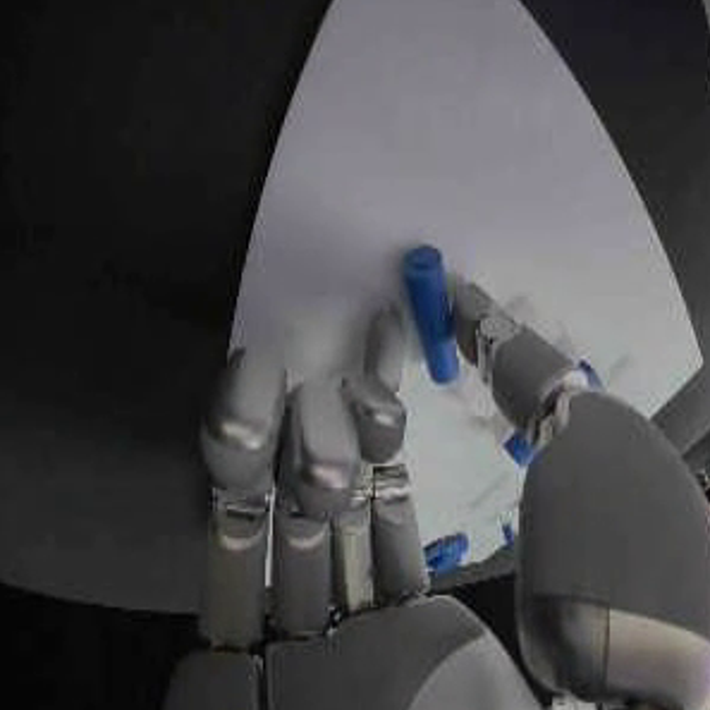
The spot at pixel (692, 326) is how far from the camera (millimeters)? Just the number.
164
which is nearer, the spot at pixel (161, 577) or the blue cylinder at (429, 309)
blue cylinder at (429, 309)
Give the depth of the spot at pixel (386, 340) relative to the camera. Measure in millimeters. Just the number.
122
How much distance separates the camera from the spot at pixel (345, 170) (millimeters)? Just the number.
97
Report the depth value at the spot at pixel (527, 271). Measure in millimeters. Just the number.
124
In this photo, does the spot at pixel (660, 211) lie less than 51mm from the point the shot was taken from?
no
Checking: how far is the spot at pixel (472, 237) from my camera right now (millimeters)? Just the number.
114
